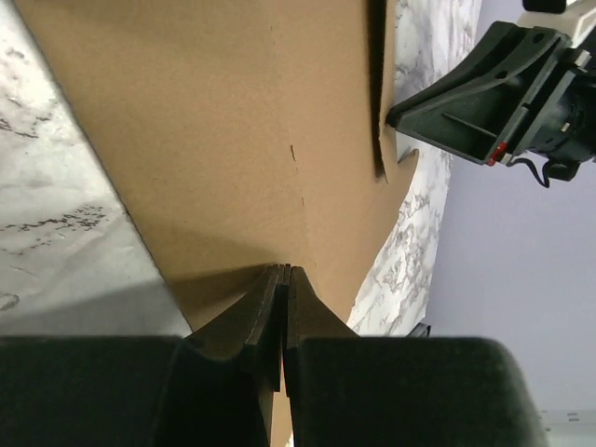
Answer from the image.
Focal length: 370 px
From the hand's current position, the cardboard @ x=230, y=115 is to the left.
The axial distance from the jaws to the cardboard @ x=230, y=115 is 3.6 cm.
